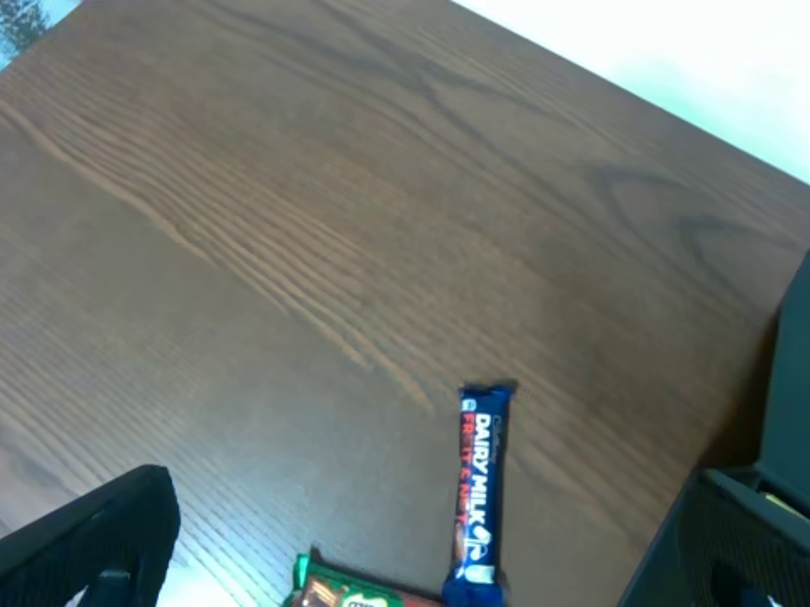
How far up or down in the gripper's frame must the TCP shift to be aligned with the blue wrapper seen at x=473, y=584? Down 247 mm.
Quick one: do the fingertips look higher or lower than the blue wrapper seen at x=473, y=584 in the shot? Higher.
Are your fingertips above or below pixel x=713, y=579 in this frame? Above.
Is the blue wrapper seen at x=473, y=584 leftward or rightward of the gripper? Right.
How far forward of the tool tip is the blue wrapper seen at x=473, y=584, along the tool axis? 167 mm.
